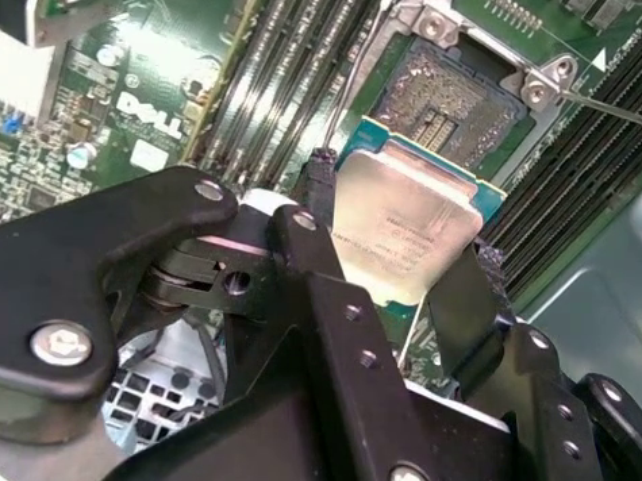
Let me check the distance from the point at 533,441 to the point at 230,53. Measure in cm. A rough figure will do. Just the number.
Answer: 17
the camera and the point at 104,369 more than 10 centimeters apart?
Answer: Nope
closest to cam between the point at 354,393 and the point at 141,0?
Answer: point at 354,393
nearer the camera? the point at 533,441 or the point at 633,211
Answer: point at 533,441
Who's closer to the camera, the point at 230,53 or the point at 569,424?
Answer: point at 569,424
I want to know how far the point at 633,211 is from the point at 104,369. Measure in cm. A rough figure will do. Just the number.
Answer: 22
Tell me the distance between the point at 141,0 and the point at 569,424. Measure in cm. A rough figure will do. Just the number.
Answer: 19
